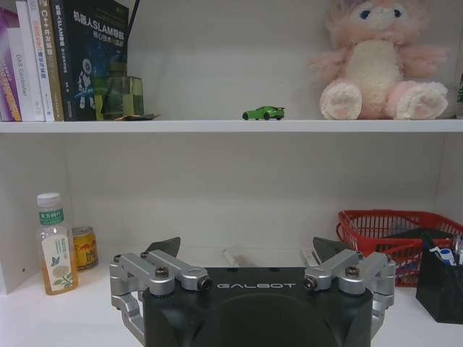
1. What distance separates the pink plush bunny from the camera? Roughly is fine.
roughly 54 centimeters
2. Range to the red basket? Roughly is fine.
roughly 56 centimeters
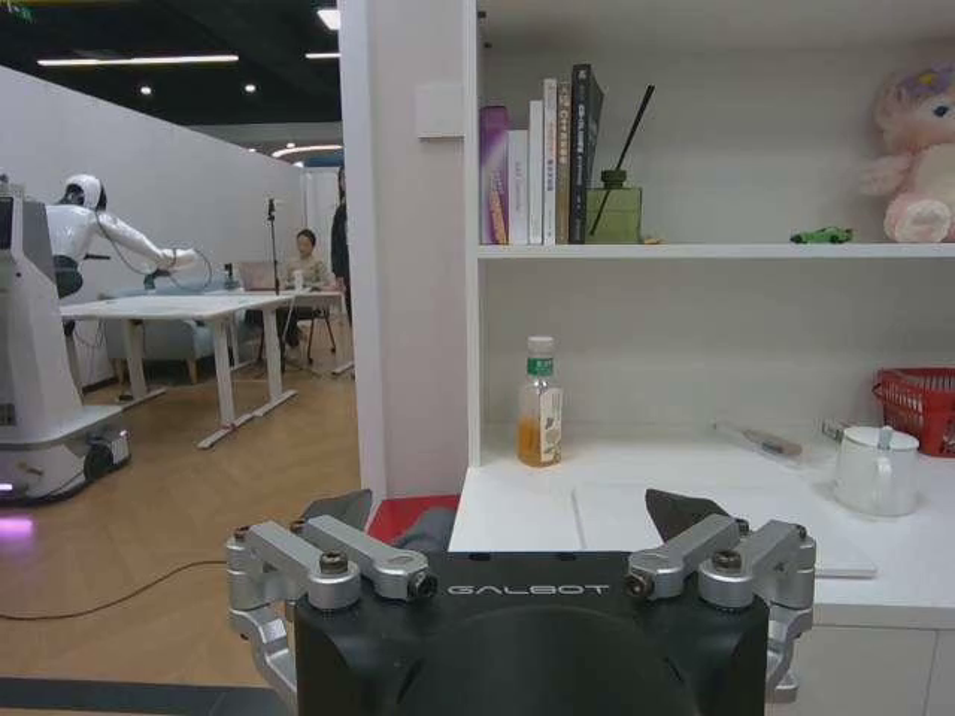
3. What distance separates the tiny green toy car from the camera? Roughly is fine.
roughly 85 centimeters
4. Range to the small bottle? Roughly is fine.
roughly 90 centimeters
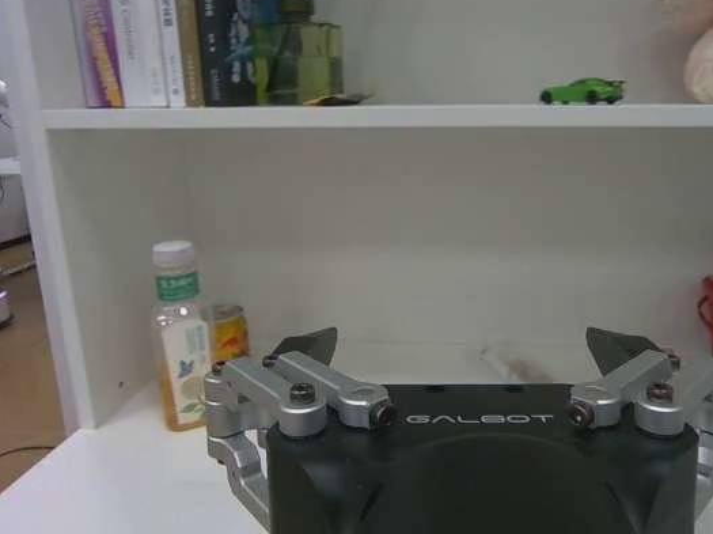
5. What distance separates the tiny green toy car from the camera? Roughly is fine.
roughly 49 centimeters
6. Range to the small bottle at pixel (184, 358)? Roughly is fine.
roughly 56 centimeters
